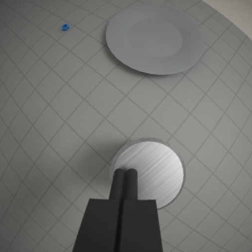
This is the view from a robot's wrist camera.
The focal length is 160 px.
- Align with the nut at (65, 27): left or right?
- left
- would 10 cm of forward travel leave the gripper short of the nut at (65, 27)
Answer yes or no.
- yes
